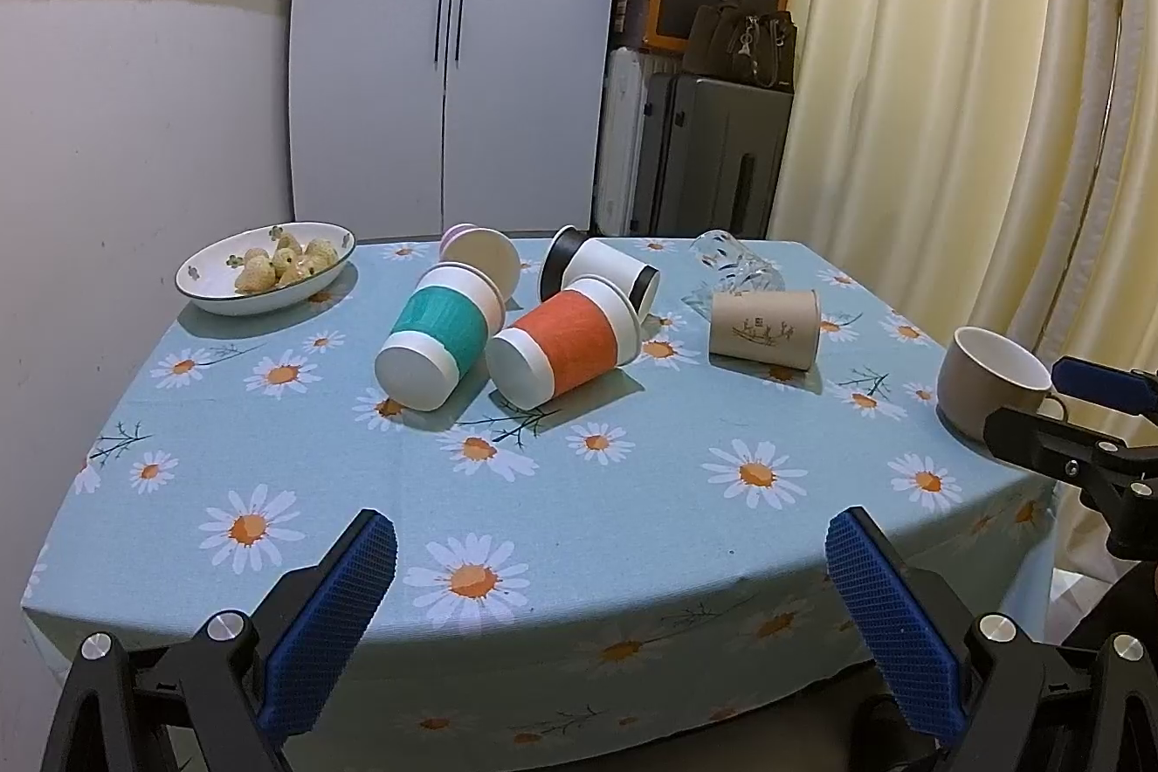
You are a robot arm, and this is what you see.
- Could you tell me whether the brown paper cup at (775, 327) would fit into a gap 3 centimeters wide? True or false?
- False
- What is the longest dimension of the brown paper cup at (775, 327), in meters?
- 0.088 meters, roughly.
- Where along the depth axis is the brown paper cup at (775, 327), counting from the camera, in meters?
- 0.412 meters, roughly.
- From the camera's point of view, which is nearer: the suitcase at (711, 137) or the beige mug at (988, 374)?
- The beige mug is in front.
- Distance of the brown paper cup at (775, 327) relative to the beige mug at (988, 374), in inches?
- Roughly 7.0 inches in a straight line.
